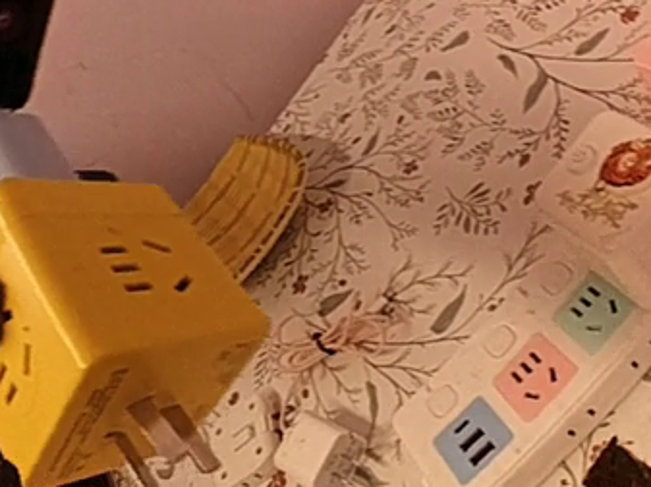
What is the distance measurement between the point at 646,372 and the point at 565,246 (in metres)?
0.077

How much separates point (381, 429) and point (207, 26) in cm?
52.2

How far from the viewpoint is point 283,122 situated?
709mm

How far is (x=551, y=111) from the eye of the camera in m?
0.420

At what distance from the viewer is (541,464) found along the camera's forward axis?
284mm

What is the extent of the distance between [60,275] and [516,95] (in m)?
0.391

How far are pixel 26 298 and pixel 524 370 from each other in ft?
0.771

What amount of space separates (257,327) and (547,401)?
0.572 feet

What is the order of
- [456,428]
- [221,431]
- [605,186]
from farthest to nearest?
[221,431] > [456,428] > [605,186]

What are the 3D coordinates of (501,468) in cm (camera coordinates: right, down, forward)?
(7.9, 10.3, 28.2)

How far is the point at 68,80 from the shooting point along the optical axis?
66.6 centimetres

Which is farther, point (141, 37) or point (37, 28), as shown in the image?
point (141, 37)

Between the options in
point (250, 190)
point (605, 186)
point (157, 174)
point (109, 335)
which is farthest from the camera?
point (157, 174)

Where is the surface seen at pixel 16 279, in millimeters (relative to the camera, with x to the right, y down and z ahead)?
(-70, 9, 140)

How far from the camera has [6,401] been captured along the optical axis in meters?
0.146

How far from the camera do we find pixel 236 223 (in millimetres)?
638

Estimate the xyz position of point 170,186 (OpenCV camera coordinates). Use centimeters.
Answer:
(-18.2, -6.6, 75.8)

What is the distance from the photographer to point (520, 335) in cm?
31.3

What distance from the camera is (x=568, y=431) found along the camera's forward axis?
0.279m

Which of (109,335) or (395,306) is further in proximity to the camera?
(395,306)

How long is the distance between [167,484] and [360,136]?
1.116 ft

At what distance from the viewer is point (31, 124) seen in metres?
0.190

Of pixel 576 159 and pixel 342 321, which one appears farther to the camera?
pixel 342 321
